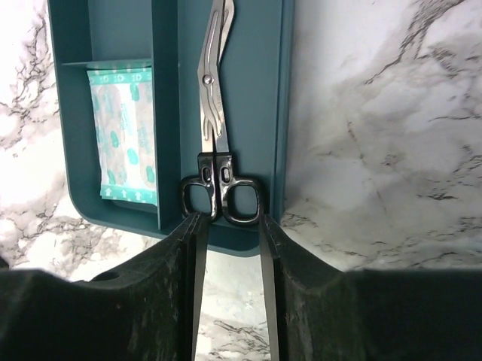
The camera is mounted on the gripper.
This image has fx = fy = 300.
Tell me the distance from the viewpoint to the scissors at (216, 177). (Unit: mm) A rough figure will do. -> 187
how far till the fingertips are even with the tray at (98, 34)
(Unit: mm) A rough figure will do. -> 131
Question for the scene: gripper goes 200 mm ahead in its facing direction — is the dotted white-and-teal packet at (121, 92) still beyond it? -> no
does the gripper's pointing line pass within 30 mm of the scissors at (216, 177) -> yes
